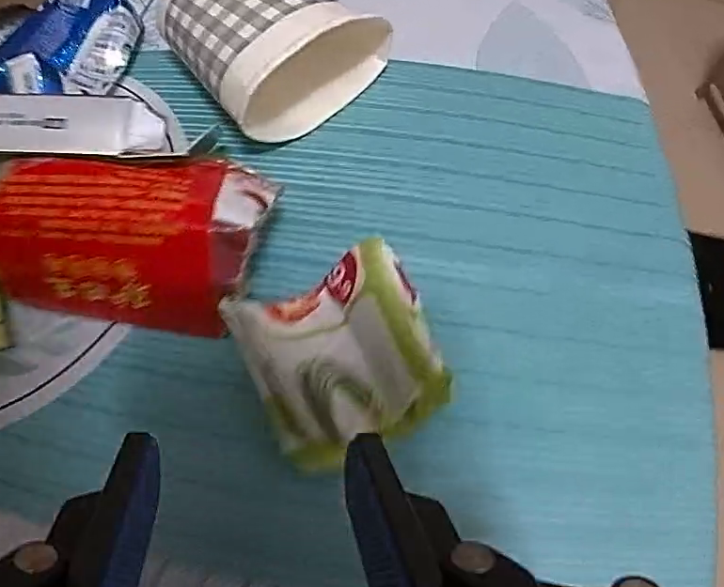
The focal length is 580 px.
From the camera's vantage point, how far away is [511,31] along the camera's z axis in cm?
28.2

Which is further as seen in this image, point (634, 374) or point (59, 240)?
point (634, 374)

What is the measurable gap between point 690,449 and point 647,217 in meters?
0.098

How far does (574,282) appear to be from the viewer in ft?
0.680

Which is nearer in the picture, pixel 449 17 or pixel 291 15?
pixel 291 15

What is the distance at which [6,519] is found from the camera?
0.503ft

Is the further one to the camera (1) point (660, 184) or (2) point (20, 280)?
(1) point (660, 184)

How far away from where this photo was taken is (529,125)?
0.246 m

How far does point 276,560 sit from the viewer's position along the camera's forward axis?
0.156 meters

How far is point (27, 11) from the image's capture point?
0.291 meters

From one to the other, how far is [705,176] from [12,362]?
141.5cm

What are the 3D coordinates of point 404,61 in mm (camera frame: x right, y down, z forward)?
(24, -112, 264)

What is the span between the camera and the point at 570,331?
19.7cm

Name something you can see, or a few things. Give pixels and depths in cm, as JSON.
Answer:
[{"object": "green pack", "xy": [344, 366], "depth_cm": 16.9}]

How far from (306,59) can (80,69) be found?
118 mm

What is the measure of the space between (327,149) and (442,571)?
0.610 ft

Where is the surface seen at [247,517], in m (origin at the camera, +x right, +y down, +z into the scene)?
(-0.033, 0.068, 0.162)

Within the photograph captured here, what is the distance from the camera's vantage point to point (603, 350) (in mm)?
194
